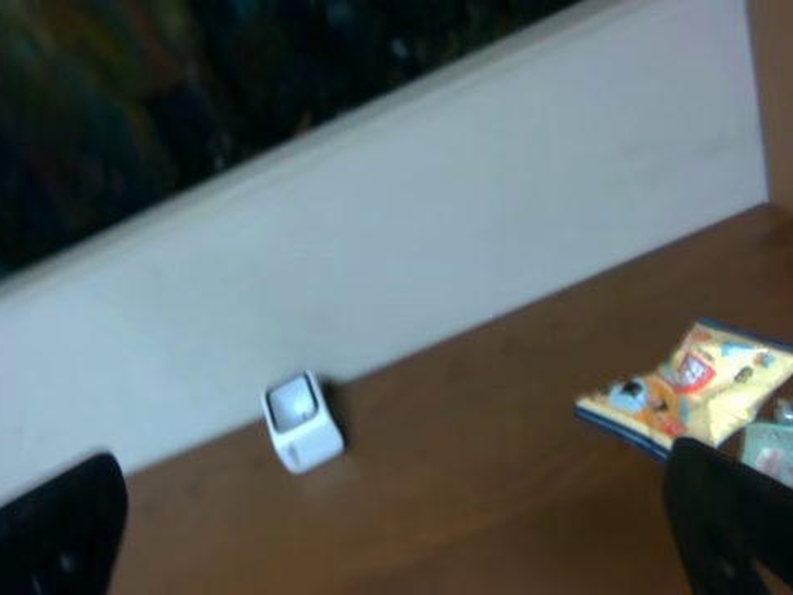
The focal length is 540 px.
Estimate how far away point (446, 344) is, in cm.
87.4
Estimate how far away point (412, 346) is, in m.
0.88
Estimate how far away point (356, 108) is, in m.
0.74
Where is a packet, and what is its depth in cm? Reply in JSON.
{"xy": [696, 399], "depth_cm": 58.0}
